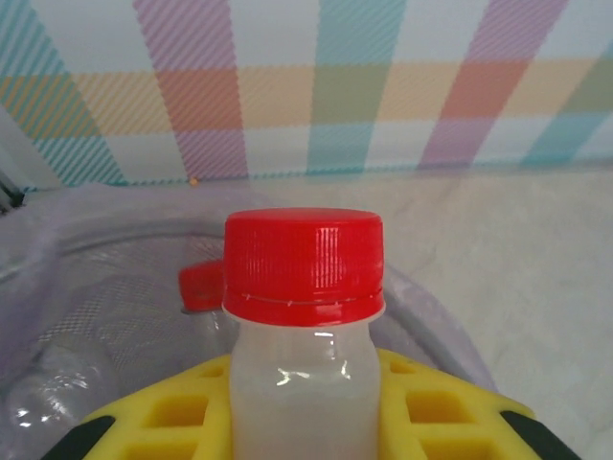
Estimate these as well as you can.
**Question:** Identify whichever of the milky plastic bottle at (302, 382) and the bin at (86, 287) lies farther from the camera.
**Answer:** bin

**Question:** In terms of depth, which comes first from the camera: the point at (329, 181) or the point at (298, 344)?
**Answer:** point at (298, 344)

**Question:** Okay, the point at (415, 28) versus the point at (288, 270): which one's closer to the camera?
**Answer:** point at (288, 270)

